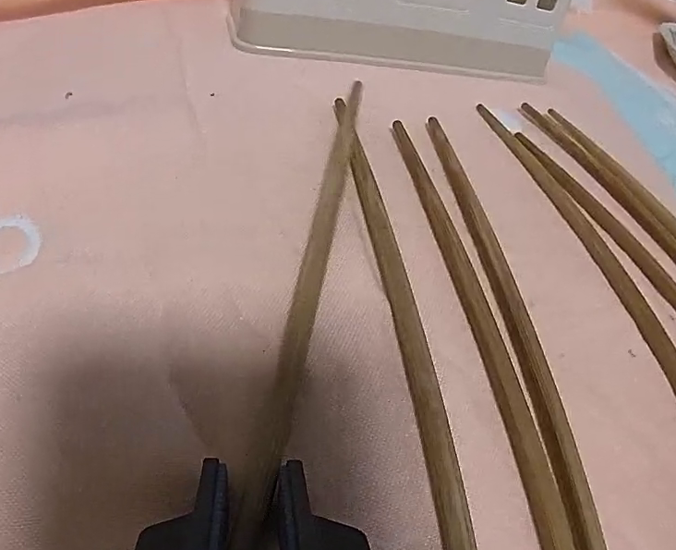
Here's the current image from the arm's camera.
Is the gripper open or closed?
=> It is partly open, with a stick between its two jaws.
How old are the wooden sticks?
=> The photo can't show how old the sticks are.
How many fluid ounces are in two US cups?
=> Two US cups hold 16 US fluid ounces.
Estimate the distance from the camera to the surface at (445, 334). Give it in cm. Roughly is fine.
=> 17
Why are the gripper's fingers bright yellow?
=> They're black, not yellow.
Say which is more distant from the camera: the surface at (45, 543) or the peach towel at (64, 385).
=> peach towel at (64, 385)
